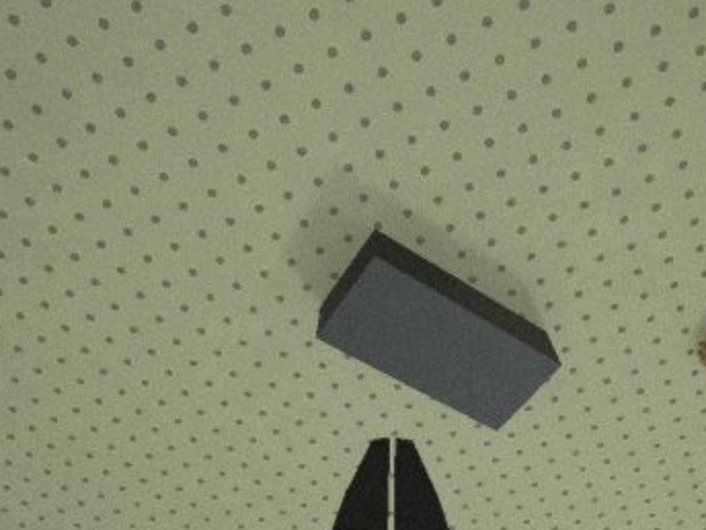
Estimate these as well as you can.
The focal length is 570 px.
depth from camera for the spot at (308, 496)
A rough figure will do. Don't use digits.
Eleven inches.
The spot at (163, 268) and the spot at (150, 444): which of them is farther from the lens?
The spot at (150, 444).
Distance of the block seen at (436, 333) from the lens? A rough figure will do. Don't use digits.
Eight inches.
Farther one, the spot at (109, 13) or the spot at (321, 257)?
The spot at (321, 257).
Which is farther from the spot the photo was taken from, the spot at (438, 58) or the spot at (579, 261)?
The spot at (579, 261).
